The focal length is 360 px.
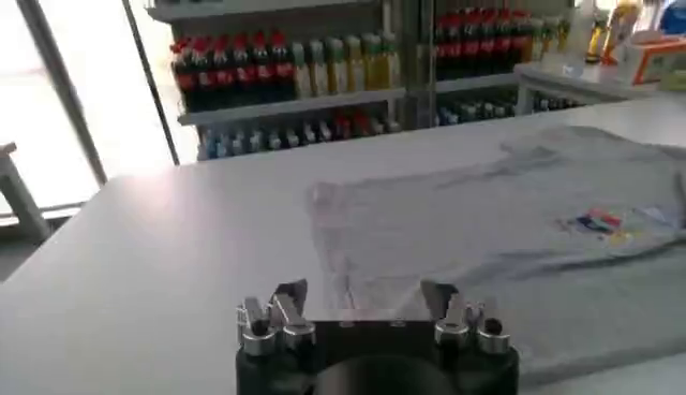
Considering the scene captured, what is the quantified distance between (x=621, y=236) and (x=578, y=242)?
0.046 metres

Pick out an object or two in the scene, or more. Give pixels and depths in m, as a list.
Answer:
- shirt [503,232]: 0.386 m

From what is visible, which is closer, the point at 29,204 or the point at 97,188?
the point at 29,204

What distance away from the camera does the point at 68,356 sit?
0.287 metres

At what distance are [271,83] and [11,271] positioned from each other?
1.725 m

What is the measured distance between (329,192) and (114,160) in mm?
1961

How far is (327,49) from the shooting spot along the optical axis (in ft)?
4.434

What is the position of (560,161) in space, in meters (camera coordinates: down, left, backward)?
(-0.061, -0.329, -0.535)

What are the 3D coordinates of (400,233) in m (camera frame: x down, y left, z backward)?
(0.036, -0.064, -0.404)

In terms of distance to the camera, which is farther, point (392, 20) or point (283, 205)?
point (392, 20)

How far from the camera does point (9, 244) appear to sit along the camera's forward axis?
6.683ft

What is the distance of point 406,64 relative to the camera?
138.3cm

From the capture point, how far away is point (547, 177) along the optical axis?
0.494 m

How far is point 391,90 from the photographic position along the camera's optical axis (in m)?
1.398

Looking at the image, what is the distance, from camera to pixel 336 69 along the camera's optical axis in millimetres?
1352

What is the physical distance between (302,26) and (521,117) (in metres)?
1.176

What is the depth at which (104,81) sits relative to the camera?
179.5 cm

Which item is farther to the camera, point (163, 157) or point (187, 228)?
point (163, 157)
